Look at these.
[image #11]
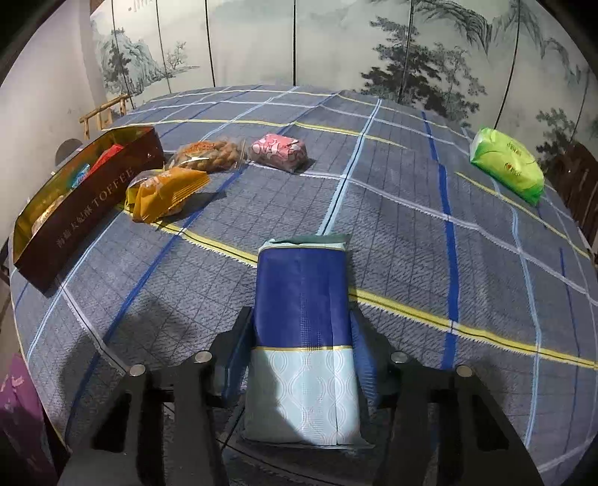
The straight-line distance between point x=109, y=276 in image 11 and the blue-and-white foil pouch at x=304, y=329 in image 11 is 16.3 cm.
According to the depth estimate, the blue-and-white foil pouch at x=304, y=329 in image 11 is 10.5 cm from the camera.
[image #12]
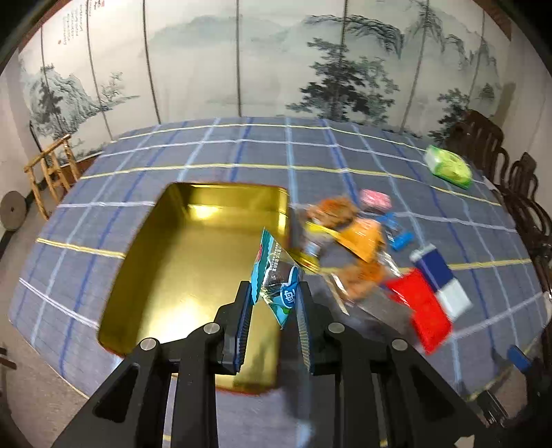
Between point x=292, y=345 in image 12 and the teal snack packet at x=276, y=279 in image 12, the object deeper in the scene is point x=292, y=345 in image 12.
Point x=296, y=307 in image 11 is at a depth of 11.1 cm.
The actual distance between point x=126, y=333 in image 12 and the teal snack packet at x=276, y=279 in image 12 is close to 20.7 cm.
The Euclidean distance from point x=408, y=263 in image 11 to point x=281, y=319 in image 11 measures 9.8 cm.
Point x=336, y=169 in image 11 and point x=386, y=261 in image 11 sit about 11.4 cm from each other.
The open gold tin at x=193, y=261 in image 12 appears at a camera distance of 25.3 cm.
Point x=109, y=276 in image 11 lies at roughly 14.0 cm from the camera.
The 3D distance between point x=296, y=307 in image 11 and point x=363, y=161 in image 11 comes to 18.7 cm.
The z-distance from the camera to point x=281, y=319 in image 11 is 10.8 cm.
